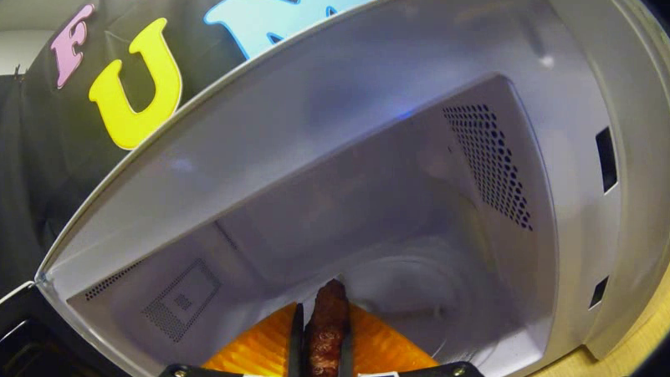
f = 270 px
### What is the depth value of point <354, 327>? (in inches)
4.3 in.

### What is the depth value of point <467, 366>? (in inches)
2.4 in.

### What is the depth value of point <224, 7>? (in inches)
16.1 in.

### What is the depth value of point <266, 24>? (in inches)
16.4 in.

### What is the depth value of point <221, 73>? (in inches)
17.5 in.

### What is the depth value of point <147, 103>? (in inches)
18.5 in.

